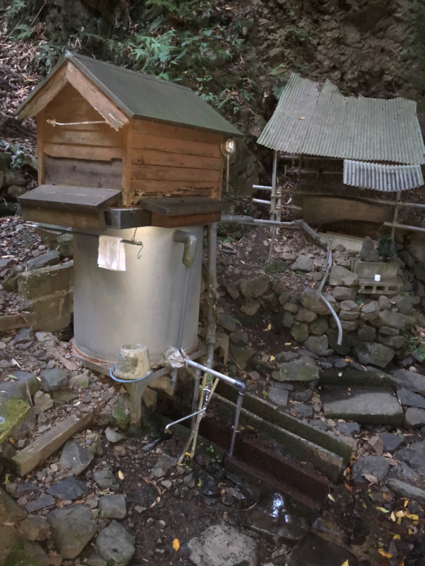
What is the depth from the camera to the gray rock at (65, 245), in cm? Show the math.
Opposite edges: (65, 233), (65, 257)
Real span across the line of sight ≈ 36.5 cm
Span in pixels = 257 − 233 = 24 px
Focal length ≈ 400 px
Depth = focal length × real span ÷ span in pixels = 400 × 36.5 ÷ 24 = 608.3 cm
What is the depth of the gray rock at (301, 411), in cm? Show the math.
Opposite edges: (291, 408), (313, 415)
Real span across the line of sight ≈ 36.7 cm
Span in pixels = √((313 − 291)² + (415 − 408)²) = 23 px
Depth = focal length × real span ÷ span in pixels = 400 × 36.7 ÷ 23 = 638.3 cm
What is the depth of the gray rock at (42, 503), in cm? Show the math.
Opposite edges: (25, 507), (54, 498)
Real span across the line of sight ≈ 28.7 cm
Span in pixels = √((54 − 25)² + (507 − 498)²) = 30 px
Depth = focal length × real span ÷ span in pixels = 400 × 28.7 ÷ 30 = 382.7 cm
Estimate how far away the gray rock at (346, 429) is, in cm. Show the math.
Opposite edges: (336, 427), (360, 429)
Real span across the line of sight ≈ 37.0 cm
Span in pixels = √((360 − 336)² + (429 − 427)²) = 24 px
Depth = focal length × real span ÷ span in pixels = 400 × 37.0 ÷ 24 = 616.7 cm
